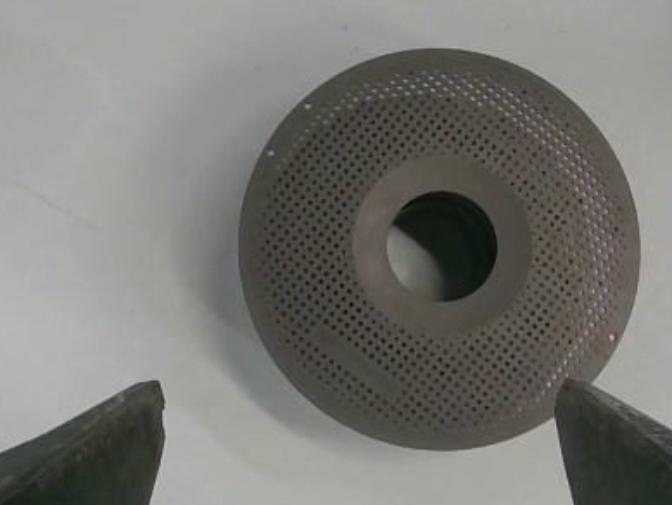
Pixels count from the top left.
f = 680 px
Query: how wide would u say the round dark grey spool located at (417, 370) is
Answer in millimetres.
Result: approx. 196 millimetres
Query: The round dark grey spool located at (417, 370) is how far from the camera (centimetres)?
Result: approx. 32.4 centimetres
